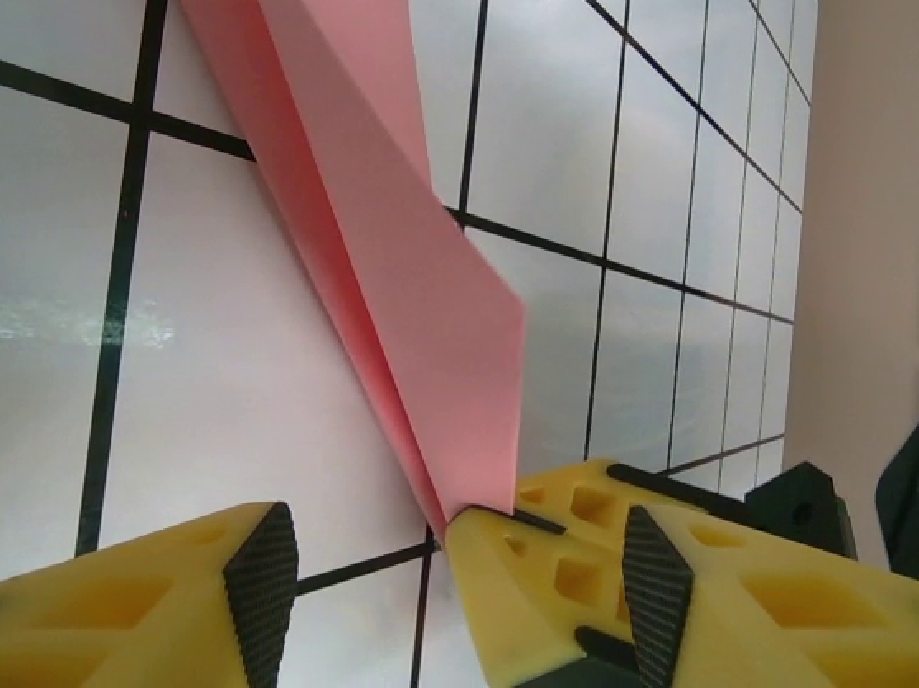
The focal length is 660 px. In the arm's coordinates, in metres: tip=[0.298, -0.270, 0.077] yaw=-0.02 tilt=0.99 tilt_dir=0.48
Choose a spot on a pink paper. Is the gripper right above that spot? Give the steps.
Pink paper: pixel (297, 18)
Going straight down, the gripper lands at: (196, 450)
Gap right in the picture ~ 0.017 m
Gap up in the picture ~ 0.089 m
Picture right, in the arm's axes = (cos(yaw), sin(yaw)) = (cos(-0.02), sin(-0.02)) = (1.000, -0.020)
Picture up, in the arm's axes = (-sin(yaw), cos(yaw)) = (0.020, 1.000)
Move = gap right * picture right + gap up * picture up = 0.017 * (1.000, -0.020) + 0.089 * (0.020, 1.000) = (0.019, 0.089) m
Goal = tip + move = (0.298, -0.270) + (0.019, 0.089) = (0.317, -0.181) m
Distance to move = sqrt(0.019**2 + 0.089**2) = 0.091 m
Lined up (within 0.02 m)? 0.091 >= 0.02, so no
